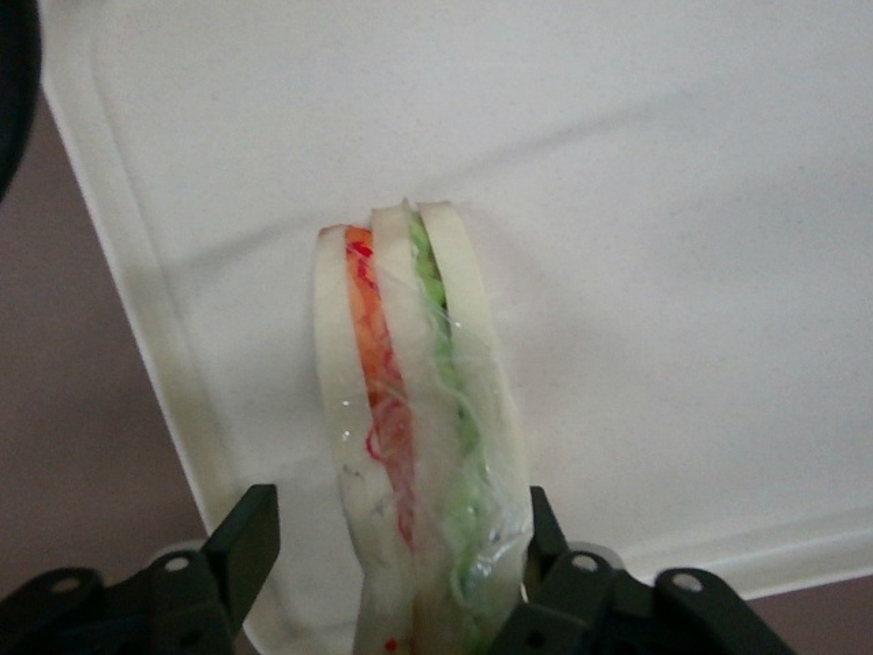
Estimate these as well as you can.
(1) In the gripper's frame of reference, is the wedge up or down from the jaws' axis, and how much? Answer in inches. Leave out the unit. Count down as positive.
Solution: -1.3
